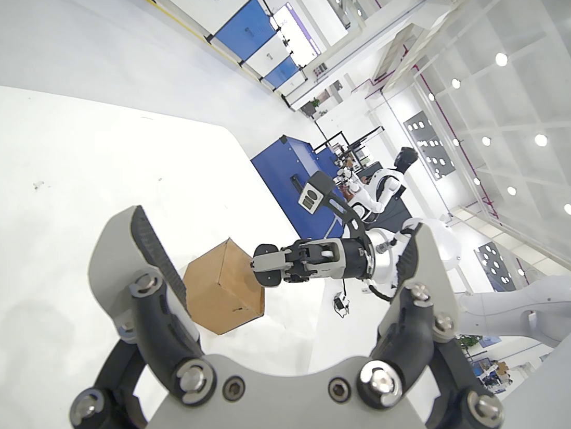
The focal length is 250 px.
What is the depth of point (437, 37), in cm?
509.2
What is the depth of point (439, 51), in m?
5.279
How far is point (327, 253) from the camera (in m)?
0.319
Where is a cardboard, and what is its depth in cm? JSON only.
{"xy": [223, 292], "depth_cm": 29.0}
